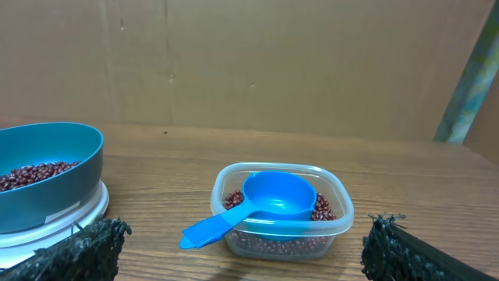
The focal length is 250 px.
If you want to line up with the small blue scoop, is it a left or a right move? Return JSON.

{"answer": "right"}

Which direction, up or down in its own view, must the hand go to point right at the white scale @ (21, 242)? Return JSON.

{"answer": "down"}

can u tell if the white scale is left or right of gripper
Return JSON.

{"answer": "left"}

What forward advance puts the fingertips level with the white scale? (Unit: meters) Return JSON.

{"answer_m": 0.12}

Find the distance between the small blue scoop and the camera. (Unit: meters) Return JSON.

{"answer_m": 0.33}

